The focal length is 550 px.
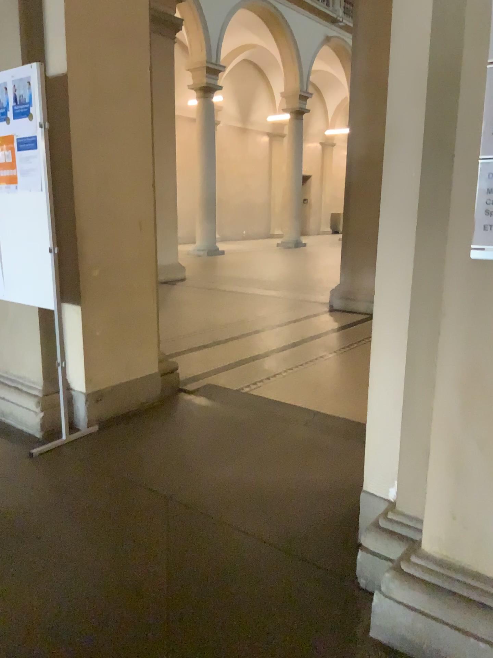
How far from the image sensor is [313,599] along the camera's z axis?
1.82m

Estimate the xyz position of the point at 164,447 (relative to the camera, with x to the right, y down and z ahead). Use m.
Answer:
(-0.44, 0.68, 2.97)

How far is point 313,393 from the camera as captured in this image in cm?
381

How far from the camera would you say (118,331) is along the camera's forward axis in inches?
129

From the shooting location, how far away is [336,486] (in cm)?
256

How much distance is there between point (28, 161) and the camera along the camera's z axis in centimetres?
293

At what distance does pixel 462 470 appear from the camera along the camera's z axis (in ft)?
4.90

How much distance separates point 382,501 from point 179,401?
1.94 meters

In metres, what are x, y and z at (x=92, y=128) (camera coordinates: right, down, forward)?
(-0.83, -1.04, 2.96)

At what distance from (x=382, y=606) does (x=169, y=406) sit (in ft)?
7.17

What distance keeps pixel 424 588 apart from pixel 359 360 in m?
3.01

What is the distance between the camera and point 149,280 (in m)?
3.39

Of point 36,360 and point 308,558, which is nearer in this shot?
point 308,558

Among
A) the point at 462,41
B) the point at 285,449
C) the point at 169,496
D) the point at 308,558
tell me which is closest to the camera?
the point at 462,41

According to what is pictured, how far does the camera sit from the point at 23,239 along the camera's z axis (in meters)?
2.99

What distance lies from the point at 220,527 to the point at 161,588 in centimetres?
41

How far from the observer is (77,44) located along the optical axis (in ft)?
9.22

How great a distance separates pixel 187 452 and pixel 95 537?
0.84m

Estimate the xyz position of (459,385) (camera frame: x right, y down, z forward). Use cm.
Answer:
(57, 17, 146)

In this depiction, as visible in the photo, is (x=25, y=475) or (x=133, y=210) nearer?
(x=25, y=475)

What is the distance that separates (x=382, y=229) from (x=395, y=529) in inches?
41.0

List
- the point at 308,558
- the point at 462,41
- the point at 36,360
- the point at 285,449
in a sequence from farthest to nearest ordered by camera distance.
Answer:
the point at 36,360 > the point at 285,449 > the point at 308,558 > the point at 462,41
